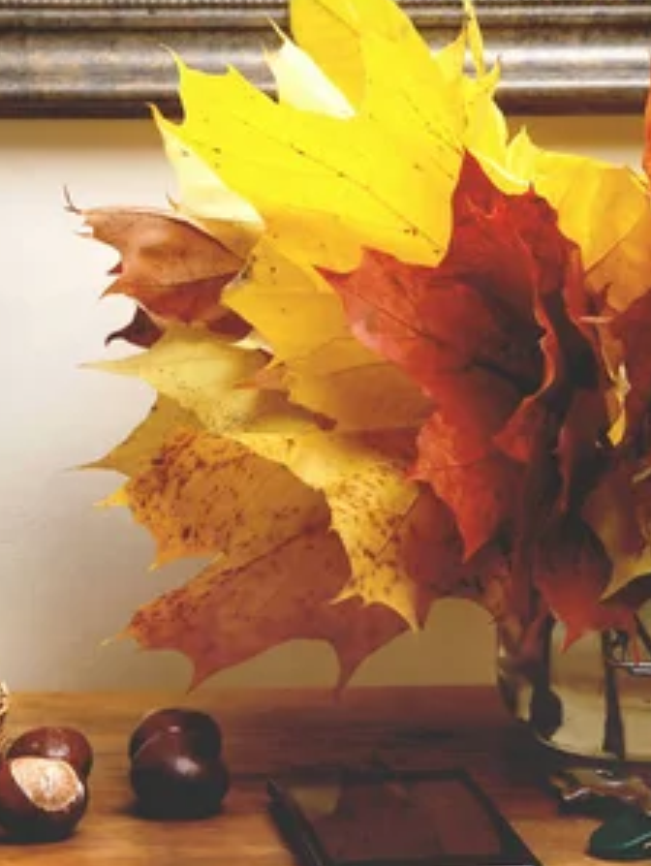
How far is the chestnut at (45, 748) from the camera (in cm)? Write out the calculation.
Edges: (9, 743), (93, 766)
Actual size ≈ 4.7 cm
Size in the image = sqrt((93 - 9)^2 + (766 - 743)^2) = 87 px
Focal length ≈ 1880 px
Distance = focal length * actual size / size in the image = 1880 * 4.7 / 87 = 101.6 cm
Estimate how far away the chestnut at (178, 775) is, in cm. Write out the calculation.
Edges: (128, 774), (228, 774)
Actual size ≈ 5.2 cm
Size in the image = 228 - 128 = 100 px
Distance = focal length * actual size / size in the image = 1880 * 5.2 / 100 = 97.8 cm
